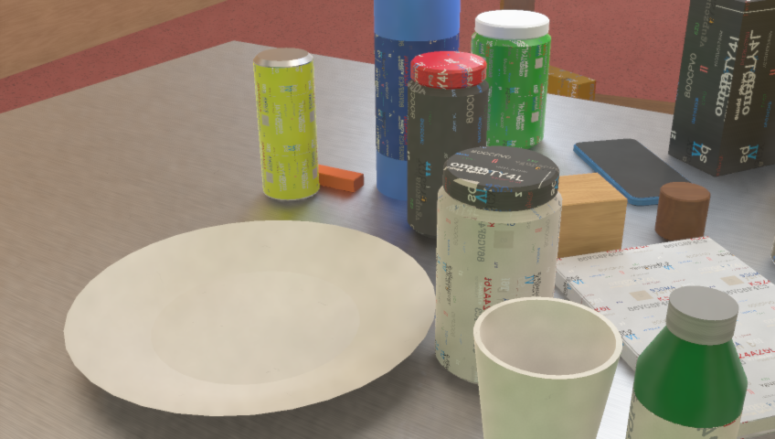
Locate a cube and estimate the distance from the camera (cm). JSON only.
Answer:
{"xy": [589, 215], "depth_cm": 66.1}

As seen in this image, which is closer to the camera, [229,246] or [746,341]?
[746,341]

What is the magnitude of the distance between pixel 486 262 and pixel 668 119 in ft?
1.91

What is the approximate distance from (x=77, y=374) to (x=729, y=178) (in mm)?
621

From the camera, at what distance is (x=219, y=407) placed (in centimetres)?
49.1

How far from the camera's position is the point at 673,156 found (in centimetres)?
88.5

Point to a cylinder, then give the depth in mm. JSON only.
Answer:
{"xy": [682, 211], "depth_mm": 699}

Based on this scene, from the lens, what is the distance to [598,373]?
39.7 cm

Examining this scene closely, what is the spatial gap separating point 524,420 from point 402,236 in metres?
0.33

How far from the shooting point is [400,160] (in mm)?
776

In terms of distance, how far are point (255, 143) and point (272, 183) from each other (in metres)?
0.16

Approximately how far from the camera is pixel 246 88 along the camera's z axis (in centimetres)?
111.4

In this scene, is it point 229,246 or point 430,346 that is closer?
point 430,346

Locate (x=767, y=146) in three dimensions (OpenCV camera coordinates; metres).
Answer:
(0.379, -0.073, 0.849)

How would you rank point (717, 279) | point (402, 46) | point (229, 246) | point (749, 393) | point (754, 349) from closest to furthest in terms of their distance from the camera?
point (749, 393)
point (754, 349)
point (717, 279)
point (229, 246)
point (402, 46)

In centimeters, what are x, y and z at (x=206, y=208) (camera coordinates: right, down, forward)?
(-16.6, -1.0, 77.9)

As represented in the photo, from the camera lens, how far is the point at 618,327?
0.57 meters

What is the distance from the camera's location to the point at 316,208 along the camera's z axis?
2.549 ft

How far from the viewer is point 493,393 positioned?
417 millimetres
